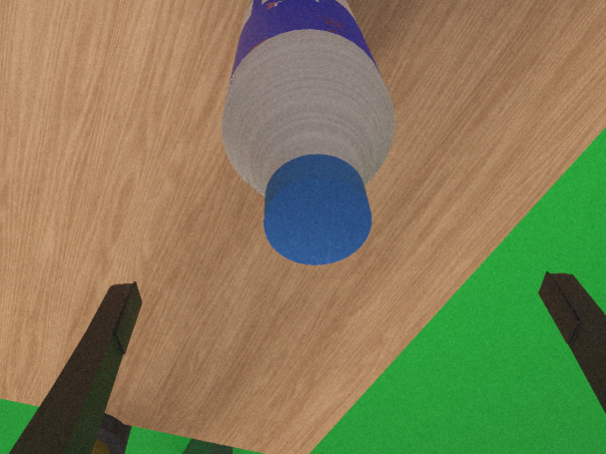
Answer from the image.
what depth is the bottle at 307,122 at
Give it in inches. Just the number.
5.8

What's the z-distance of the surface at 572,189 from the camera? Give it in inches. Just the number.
49.8

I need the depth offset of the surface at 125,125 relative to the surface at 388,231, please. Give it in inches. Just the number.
-2.4

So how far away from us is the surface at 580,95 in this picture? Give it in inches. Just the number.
12.3

